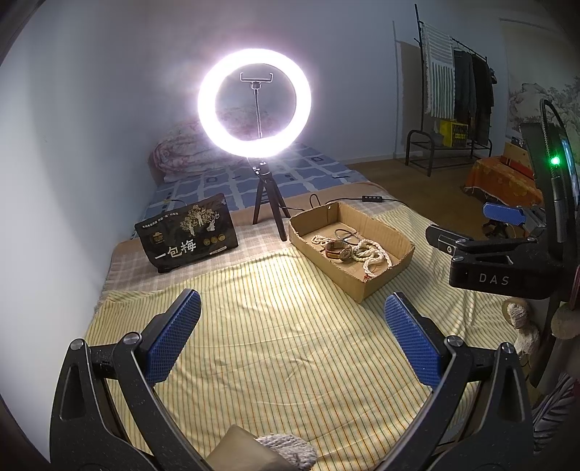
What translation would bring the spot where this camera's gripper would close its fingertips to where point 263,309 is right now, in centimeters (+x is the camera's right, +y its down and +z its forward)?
(-5.0, 11.8, 26.7)

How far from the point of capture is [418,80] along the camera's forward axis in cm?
174.9

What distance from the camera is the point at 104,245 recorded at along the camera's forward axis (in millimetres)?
514

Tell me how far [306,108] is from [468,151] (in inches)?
123.03

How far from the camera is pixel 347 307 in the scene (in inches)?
15.05

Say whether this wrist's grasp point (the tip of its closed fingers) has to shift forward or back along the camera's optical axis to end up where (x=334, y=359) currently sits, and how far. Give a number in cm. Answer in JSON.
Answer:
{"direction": "forward", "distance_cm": 17.3}

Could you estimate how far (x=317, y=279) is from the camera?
45.2 cm

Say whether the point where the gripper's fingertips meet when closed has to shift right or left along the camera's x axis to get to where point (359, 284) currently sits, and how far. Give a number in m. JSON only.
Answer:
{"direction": "right", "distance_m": 0.117}

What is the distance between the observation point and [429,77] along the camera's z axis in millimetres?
1351

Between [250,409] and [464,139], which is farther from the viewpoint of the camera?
[464,139]

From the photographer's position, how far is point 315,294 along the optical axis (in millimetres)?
417

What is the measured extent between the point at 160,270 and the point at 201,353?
28.2cm

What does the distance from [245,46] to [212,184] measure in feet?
3.830

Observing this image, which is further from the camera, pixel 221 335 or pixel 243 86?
pixel 243 86

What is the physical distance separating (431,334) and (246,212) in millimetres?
685

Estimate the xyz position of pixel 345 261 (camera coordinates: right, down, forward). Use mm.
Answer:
(123, 73, 481)

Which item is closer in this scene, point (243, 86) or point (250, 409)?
point (250, 409)

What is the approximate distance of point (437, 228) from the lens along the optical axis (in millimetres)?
157

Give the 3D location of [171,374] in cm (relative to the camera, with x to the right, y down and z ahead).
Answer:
(-20.0, 24.7, 27.7)

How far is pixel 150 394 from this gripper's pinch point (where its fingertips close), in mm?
99

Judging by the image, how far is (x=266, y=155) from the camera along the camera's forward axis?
508 mm

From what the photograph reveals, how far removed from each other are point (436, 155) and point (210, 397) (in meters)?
2.783

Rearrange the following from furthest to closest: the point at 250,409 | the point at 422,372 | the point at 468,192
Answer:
1. the point at 468,192
2. the point at 250,409
3. the point at 422,372

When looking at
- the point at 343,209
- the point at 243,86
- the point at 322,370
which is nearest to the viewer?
the point at 322,370

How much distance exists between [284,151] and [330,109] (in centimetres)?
73.8

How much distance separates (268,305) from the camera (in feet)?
1.335

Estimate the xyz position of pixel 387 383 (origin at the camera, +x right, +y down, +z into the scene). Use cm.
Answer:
(14.6, 23.2, 25.1)
